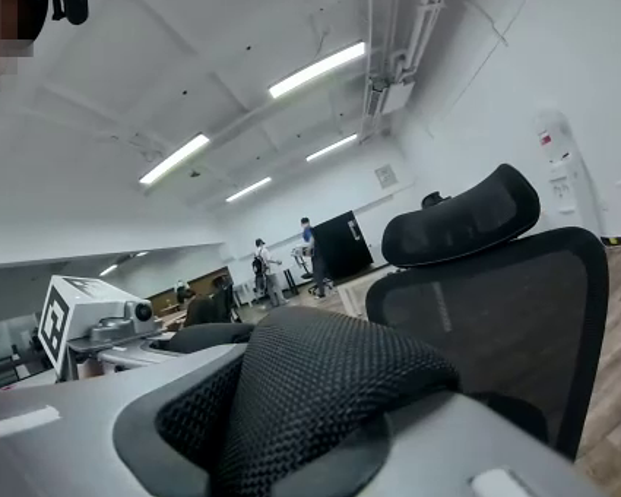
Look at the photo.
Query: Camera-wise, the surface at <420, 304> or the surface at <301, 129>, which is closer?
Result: surface at <420, 304>
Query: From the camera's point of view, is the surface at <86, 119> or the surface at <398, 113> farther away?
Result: surface at <398, 113>
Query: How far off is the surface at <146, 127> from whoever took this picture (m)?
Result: 2.50
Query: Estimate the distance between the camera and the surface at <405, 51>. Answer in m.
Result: 2.51
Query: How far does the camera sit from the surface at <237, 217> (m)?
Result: 5.42
